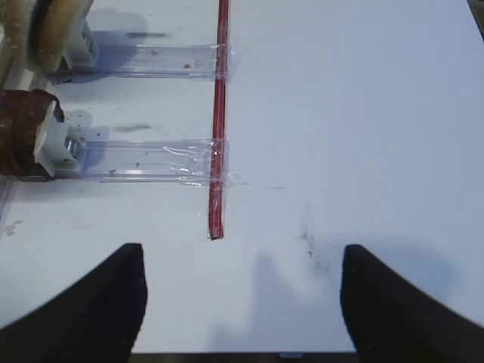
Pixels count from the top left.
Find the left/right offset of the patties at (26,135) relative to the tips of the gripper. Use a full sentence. The side-to-side move that centers the gripper on the patties at (26,135) is 14.1 centimetres to the left.
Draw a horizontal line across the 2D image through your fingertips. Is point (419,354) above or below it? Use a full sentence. In the 2D image, point (419,354) is below the fingertips.
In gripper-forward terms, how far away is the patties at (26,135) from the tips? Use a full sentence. Along the gripper's pointing direction, the patties at (26,135) lie ahead of the fingertips by 13.7 centimetres.
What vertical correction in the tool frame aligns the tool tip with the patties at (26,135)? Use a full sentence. The up/down move of the end effector in its own frame that lines it up with the patties at (26,135) is 0.5 centimetres up.
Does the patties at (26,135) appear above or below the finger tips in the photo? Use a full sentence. The patties at (26,135) appears above the finger tips in the photo.
